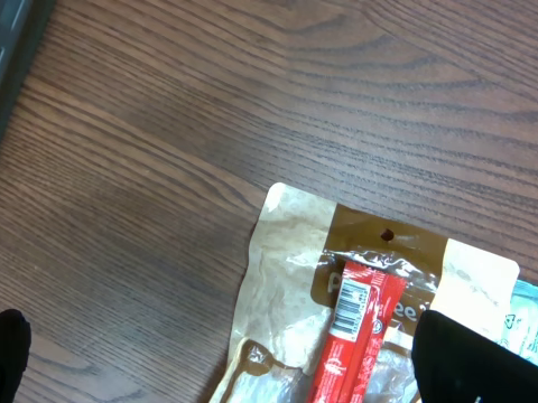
forward reach from the fingertips to the teal packet seen at 536,337 - 8.8 cm
the teal packet seen at 536,337 in-plane fingertip correction - right: 19.2 cm, down: 9.5 cm
